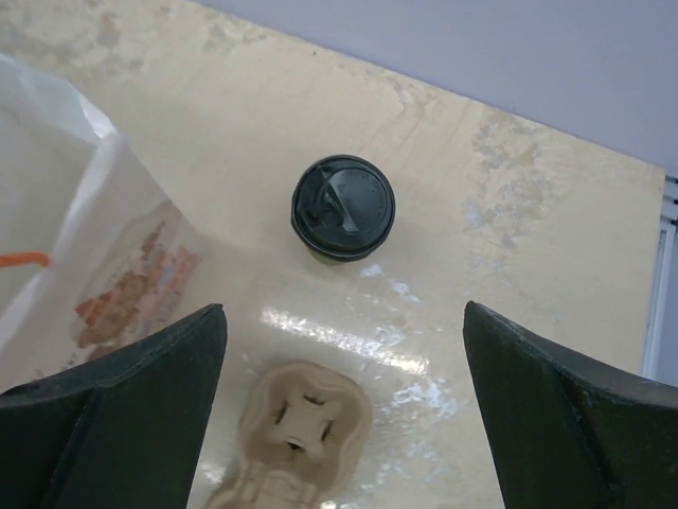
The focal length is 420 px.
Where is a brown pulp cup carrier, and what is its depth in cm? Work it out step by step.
Location: (307, 418)
Opposite edges: (239, 427), (353, 472)
Span in the image = sqrt((353 - 239)^2 + (472 - 427)^2) = 123 px
True span ≈ 10.3 cm
Depth = focal length * true span / span in the image = 420 * 10.3 / 123 = 35.2 cm
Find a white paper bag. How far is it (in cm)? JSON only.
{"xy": [81, 202], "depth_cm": 18.4}
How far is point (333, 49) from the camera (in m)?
0.51
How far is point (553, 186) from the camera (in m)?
0.51
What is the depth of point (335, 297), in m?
0.45
